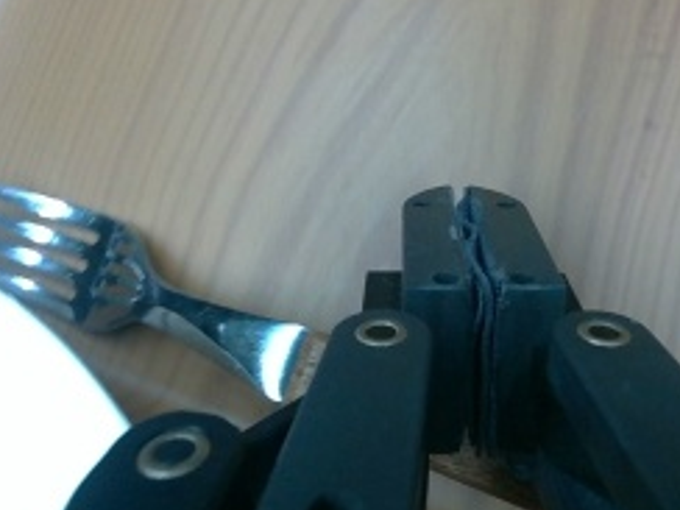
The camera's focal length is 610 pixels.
Q: Determine whether the spot at 104,441 or the spot at 257,160 is closer to the camera. Format: JSON
A: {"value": "spot at 104,441"}
Q: Compare the depth of the spot at 530,6 and the spot at 472,338; which is closer to the camera? Format: JSON
A: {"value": "spot at 472,338"}
Q: Distance of the spot at 388,260 from the lens, in cm? Format: JSON
A: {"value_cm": 11.5}
Q: Going by depth from the camera, is the spot at 179,54 the nearer one relative to the spot at 603,291? Format: JSON
A: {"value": false}
Q: What is the distance between the spot at 104,441 and the spot at 179,54, measured point to point, in cm? Format: JSON
A: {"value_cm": 9.4}
